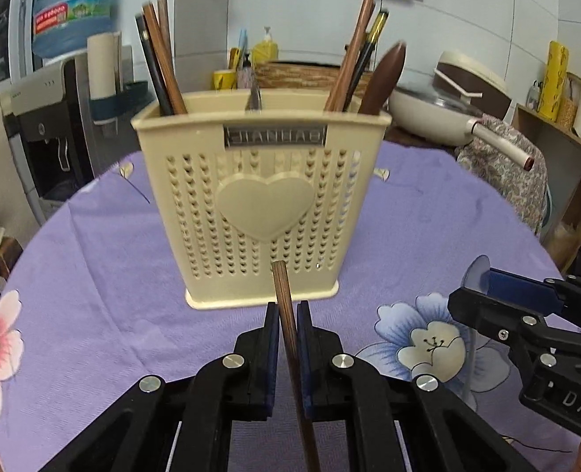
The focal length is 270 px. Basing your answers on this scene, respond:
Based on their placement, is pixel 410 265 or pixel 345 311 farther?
pixel 410 265

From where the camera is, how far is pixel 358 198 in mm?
167

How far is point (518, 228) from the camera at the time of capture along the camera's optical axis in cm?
32.0

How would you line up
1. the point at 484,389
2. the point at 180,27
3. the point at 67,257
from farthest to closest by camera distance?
the point at 180,27 → the point at 67,257 → the point at 484,389

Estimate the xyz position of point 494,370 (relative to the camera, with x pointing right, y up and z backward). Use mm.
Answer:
(176, -115, -162)

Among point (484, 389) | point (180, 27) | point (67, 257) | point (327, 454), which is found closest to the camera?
point (327, 454)

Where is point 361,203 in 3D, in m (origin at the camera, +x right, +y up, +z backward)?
(0.046, 0.021, -0.171)

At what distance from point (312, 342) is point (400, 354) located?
0.137m

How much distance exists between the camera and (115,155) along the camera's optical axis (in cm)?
65.6

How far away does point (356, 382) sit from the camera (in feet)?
0.225

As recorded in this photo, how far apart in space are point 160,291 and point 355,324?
6.73 inches

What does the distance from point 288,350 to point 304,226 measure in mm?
84

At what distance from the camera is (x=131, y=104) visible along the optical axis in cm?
56.1

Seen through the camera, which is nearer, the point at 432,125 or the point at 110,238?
the point at 110,238

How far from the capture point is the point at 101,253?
0.243 meters

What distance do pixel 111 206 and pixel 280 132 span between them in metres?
0.294

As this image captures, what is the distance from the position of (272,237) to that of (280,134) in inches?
2.70

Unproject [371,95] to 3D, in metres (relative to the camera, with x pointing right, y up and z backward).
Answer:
(0.048, 0.082, -0.139)

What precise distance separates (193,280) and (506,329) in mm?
196

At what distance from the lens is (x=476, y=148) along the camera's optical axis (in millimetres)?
585

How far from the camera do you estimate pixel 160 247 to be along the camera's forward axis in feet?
0.852

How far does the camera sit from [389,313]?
0.713 ft
